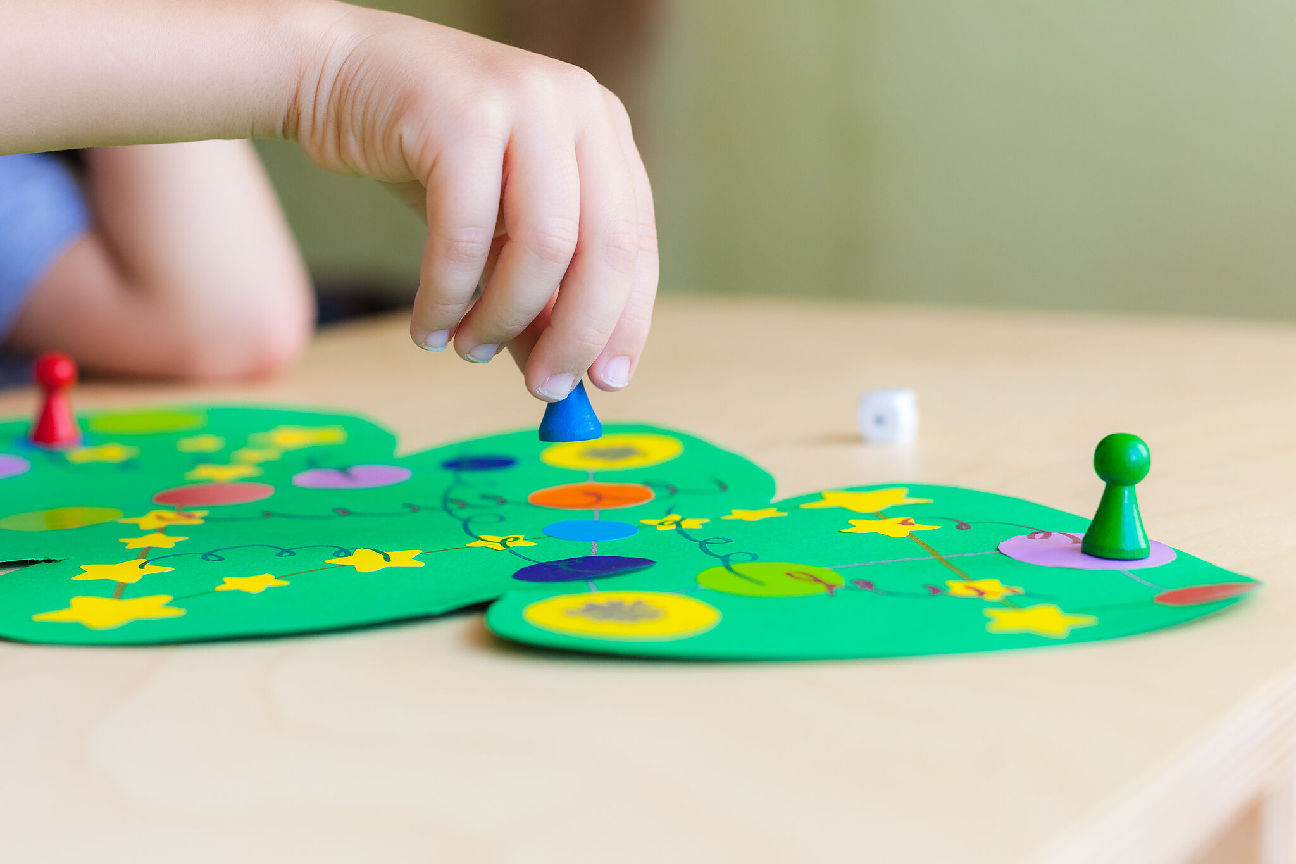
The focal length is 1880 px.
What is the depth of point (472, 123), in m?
0.36
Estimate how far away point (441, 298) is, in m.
0.37
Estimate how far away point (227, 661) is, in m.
0.32
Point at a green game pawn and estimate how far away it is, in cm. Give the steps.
Pixel: (1119, 500)
Edges: (1115, 559), (1124, 433)
Span in the image = √((1124 − 1115)² + (559 − 433)²) = 126 px
Actual span ≈ 2.3 cm
Depth = focal length × actual span / span in the image = 1880 × 2.3 / 126 = 34.3 cm
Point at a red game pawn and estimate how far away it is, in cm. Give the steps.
Pixel: (56, 402)
Edges: (56, 351), (56, 446)
Span in the image = 446 − 351 = 95 px
Actual span ≈ 2.5 cm
Depth = focal length × actual span / span in the image = 1880 × 2.5 / 95 = 49.5 cm
